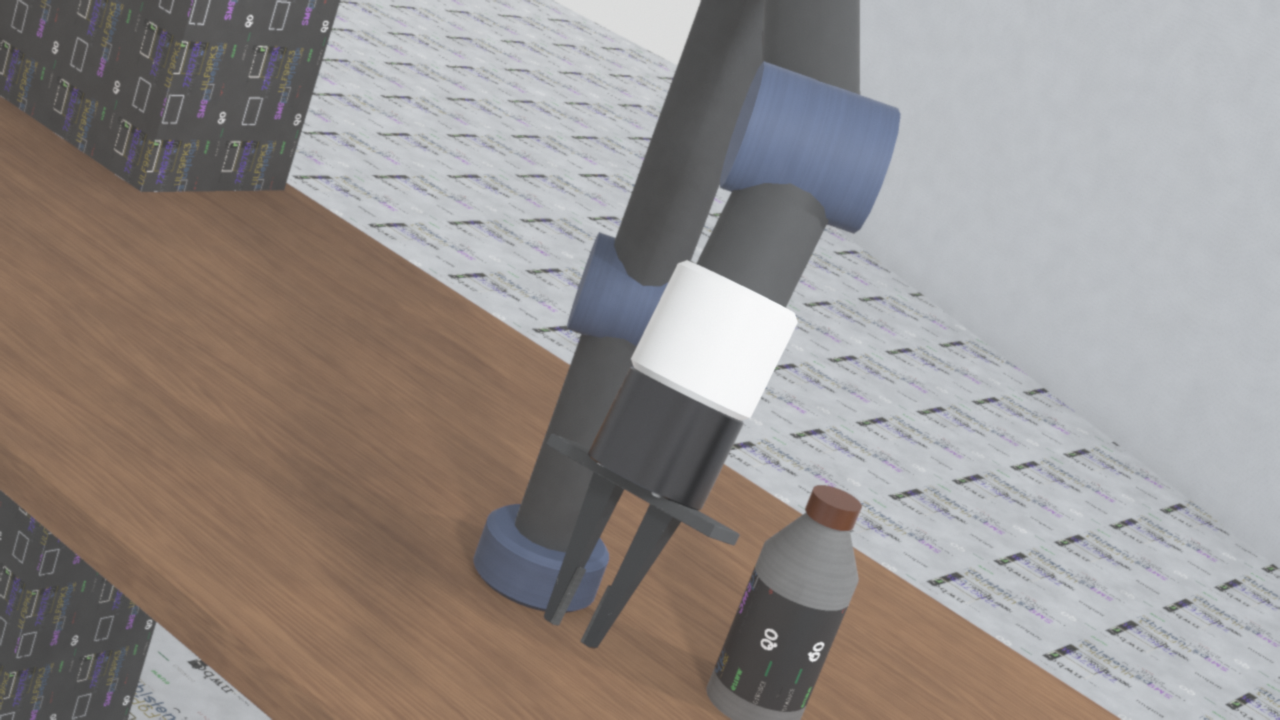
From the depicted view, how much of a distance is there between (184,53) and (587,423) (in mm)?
607

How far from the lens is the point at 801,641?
1223 millimetres

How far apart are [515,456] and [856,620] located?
261 mm

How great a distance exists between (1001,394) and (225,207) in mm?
3135

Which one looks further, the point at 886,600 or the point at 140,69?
the point at 140,69

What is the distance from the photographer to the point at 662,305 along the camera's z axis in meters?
0.964

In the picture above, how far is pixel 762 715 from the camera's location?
1.239 meters

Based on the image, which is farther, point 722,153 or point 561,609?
point 722,153

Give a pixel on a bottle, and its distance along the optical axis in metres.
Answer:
(789, 613), 1.218 metres

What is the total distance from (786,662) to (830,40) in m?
0.400

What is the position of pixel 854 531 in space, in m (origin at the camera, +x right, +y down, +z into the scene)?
(0.366, 0.293, 3.671)

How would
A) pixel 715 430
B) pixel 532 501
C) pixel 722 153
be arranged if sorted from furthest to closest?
pixel 532 501 > pixel 722 153 > pixel 715 430

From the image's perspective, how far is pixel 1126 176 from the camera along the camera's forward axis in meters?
4.684

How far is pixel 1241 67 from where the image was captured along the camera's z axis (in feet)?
14.582

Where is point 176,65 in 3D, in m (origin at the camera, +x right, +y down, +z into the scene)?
(-0.364, -0.231, 1.688)

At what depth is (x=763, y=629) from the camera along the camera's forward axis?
122.6cm

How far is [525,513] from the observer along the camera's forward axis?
4.238 ft

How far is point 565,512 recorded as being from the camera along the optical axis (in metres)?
1.280
